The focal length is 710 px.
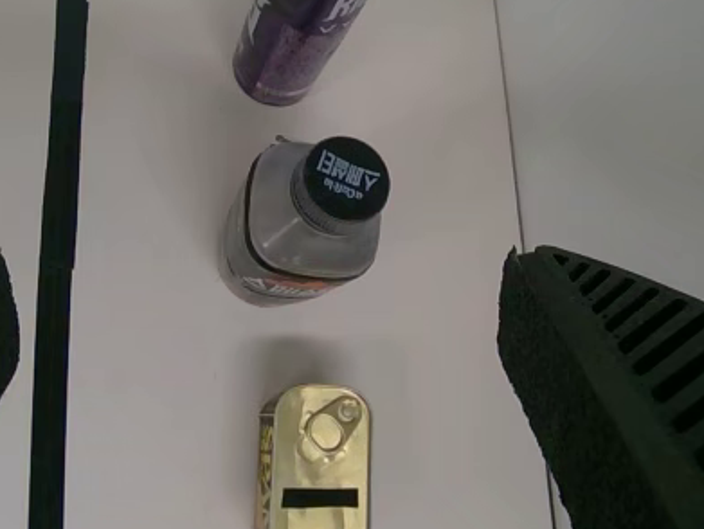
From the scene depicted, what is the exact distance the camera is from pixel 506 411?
0.481 metres

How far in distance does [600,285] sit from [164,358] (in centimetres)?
35.4

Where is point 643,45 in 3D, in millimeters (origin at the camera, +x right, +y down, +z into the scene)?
(166, -125, 406)

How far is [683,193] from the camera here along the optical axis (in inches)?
15.04

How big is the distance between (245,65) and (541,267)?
0.374 meters

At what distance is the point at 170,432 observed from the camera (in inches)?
16.12

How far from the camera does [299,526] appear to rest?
37.9cm

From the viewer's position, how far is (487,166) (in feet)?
1.691

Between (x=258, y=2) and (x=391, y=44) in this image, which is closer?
(x=258, y=2)

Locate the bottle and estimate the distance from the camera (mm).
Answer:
[299,234], 316 mm

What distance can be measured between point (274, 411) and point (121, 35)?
0.853 ft

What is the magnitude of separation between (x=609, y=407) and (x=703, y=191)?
33.4 cm

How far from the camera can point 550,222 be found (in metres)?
0.488

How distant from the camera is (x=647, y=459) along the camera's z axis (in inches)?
2.76

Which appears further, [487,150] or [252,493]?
[487,150]

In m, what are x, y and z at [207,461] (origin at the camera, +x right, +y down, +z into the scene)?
(-0.084, 0.114, 0.413)

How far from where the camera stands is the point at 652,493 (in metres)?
0.067
